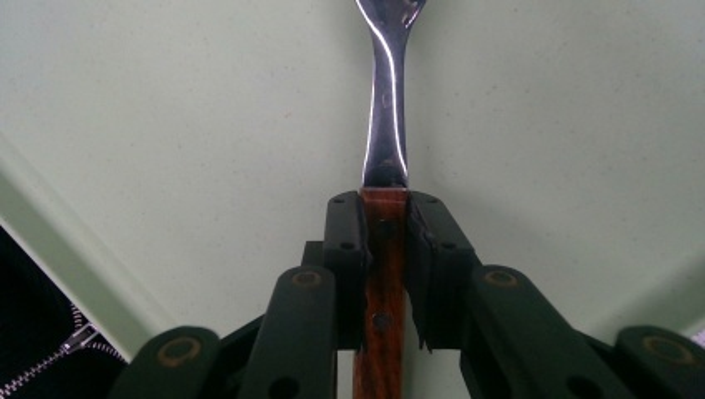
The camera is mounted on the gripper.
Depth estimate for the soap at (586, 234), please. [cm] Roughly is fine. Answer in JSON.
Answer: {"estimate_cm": null}
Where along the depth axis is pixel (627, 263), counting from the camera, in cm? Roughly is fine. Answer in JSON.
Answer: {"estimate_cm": 11}
